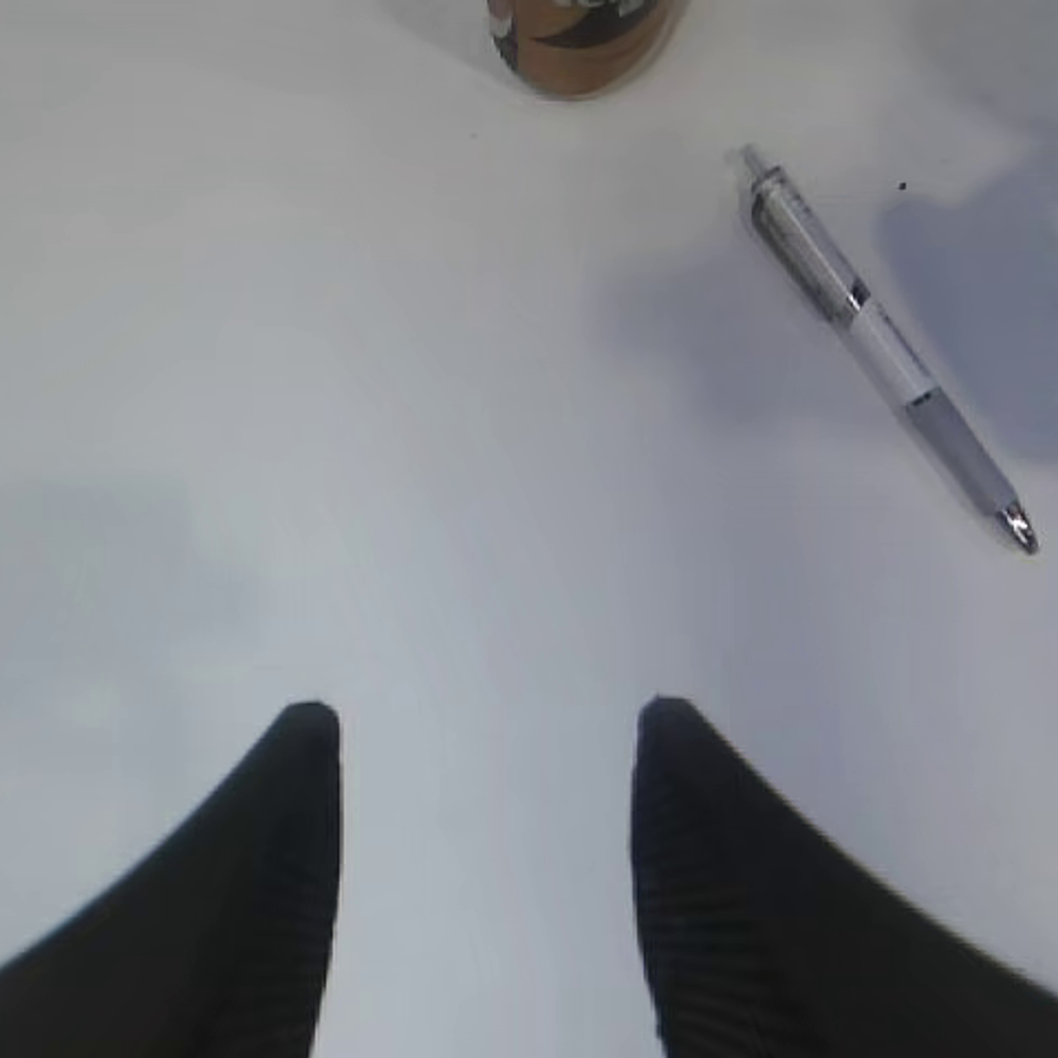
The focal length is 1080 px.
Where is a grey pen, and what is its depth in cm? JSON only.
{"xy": [781, 214], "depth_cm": 33.3}
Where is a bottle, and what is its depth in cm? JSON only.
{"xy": [569, 45], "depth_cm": 31.7}
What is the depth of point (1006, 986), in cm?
6.9
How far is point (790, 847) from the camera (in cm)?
8.7
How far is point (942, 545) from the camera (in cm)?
32.5
